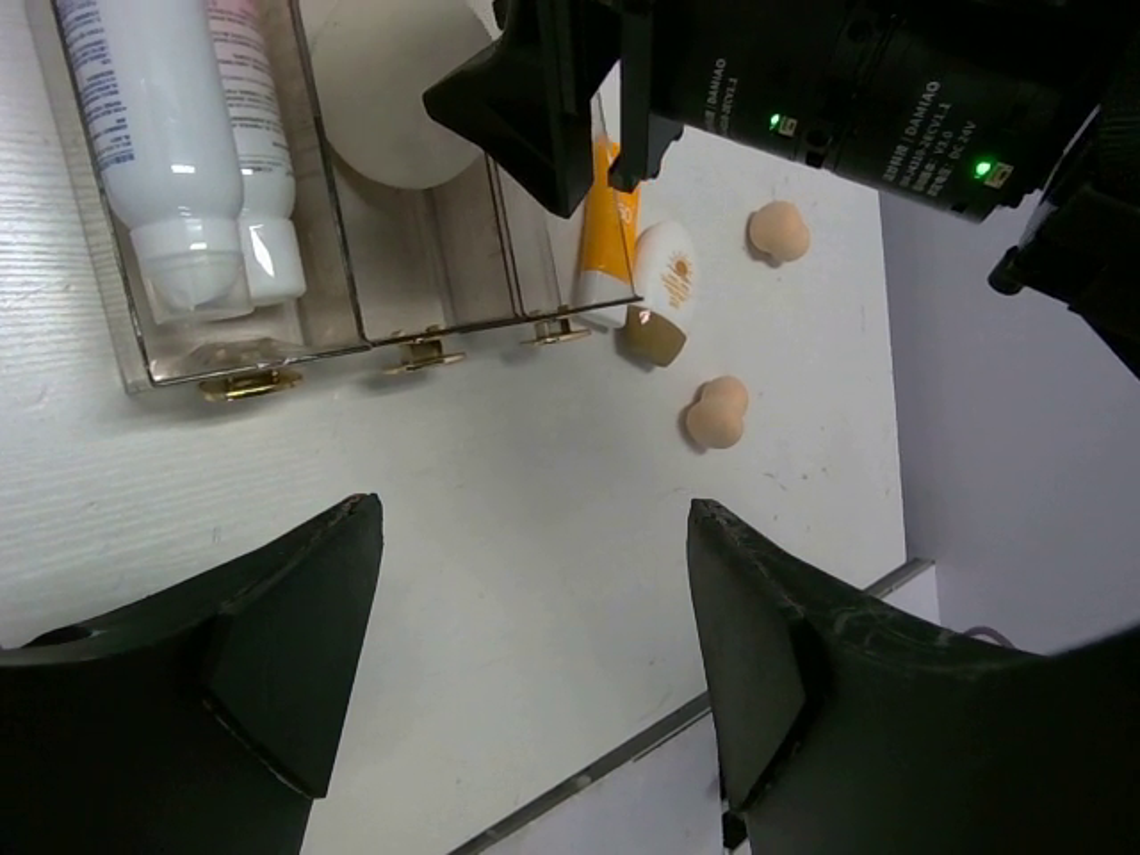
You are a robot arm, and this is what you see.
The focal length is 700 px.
**Question:** If a hand at the photo's centre retreats from the white tube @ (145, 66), does it go left or right?
**Answer:** Right

**Question:** If you extend the line from the round pale puff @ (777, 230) through the white tube beyond the white tube, does it keep heading right or left horizontally?
**Answer:** Left

**Question:** If the round pale puff and the white tube were slid sideways until both sat on one line of sight from the camera, which would be hidden behind the other, the round pale puff or the white tube?
**Answer:** The round pale puff

**Question:** Where would the round pale puff land, top or bottom, once the image is given a quarter-turn counterclockwise?
**Answer:** Top

**Question:** Should the photographer's focus distance for the white tube be set nearer or farther compared with that for the round pale puff?
**Answer:** Nearer

